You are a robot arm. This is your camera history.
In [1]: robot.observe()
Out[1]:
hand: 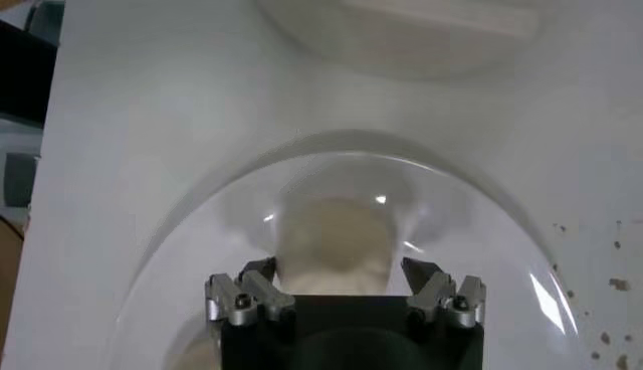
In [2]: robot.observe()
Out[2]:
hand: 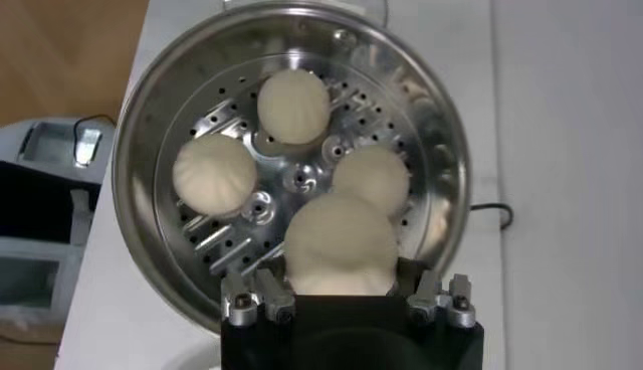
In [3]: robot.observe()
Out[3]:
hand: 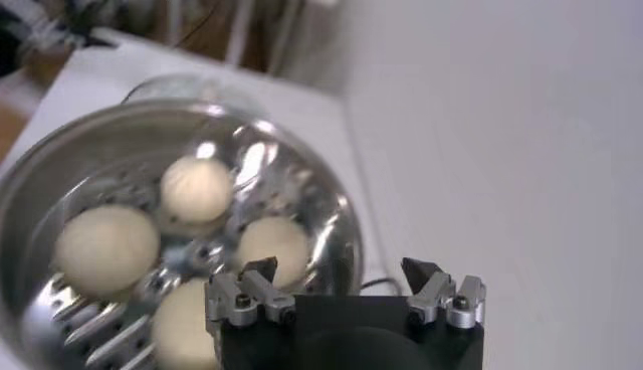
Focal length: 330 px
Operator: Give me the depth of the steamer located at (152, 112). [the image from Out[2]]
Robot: 11.4 inches
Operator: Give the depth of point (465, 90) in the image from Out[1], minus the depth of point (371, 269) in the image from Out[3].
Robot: -12.8 inches
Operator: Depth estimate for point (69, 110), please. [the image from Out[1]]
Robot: 10.0 inches
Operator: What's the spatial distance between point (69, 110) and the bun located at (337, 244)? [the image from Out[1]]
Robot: 9.2 inches
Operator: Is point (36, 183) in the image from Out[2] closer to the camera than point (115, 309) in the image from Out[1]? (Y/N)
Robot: N
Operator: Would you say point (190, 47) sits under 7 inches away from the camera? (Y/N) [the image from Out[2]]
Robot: N
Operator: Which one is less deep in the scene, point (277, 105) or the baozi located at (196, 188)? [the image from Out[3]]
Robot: The baozi located at (196, 188)
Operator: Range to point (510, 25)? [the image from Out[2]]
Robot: 23.4 inches
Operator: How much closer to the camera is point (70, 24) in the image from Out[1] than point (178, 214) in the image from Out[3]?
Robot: 3.2 inches
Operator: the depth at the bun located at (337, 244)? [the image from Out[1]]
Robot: 9.9 inches
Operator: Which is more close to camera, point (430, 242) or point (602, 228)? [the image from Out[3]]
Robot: Point (602, 228)
